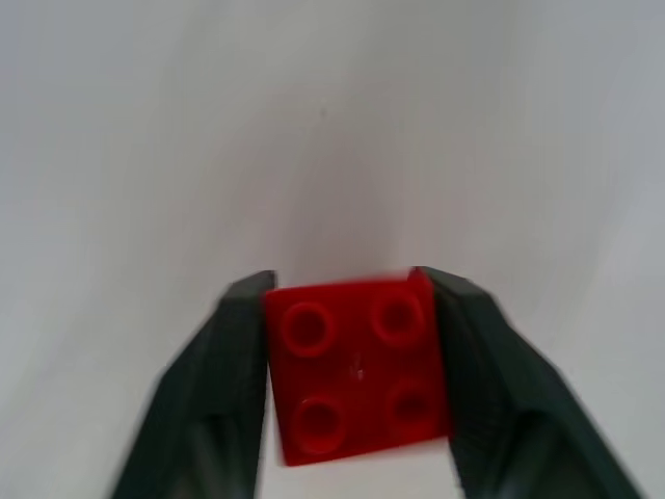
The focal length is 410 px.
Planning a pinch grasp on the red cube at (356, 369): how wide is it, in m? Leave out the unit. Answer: 0.032
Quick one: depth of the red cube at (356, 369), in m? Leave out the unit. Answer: 0.076
